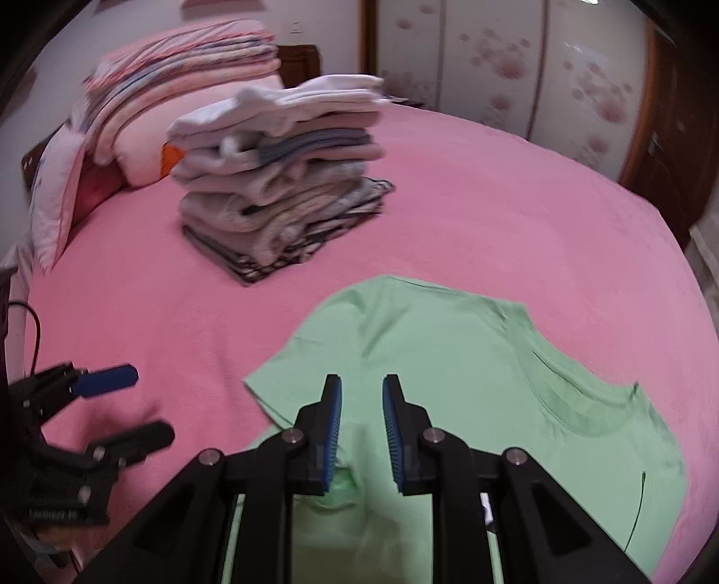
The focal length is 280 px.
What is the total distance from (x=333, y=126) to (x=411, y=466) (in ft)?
1.04

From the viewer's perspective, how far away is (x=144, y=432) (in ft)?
0.35

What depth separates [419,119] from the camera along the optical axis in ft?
2.96

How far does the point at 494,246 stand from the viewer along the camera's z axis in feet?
1.09

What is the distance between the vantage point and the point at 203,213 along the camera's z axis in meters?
0.29

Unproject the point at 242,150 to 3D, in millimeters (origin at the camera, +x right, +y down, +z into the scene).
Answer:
(-110, -148, 206)

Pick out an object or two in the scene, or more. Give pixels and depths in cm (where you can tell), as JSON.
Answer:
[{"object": "small green T-shirt", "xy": [450, 359], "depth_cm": 22.3}, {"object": "wardrobe", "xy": [494, 58]}, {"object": "pink bed sheet", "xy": [516, 202], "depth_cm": 43.0}]

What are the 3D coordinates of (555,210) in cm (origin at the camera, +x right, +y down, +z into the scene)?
(39.2, -20.2, 42.4)

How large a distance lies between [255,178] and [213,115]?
110 mm

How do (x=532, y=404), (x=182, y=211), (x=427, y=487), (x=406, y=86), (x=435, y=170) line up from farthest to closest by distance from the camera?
(x=406, y=86), (x=435, y=170), (x=182, y=211), (x=532, y=404), (x=427, y=487)

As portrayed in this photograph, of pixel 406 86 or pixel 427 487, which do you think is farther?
pixel 406 86

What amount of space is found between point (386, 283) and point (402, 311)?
31 mm

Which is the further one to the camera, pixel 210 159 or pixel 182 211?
pixel 182 211

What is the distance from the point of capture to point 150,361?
0.23m

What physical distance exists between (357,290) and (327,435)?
0.19m

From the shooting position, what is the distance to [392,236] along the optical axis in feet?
1.15

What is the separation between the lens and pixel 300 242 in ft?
1.05

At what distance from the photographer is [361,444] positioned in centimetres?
18.1
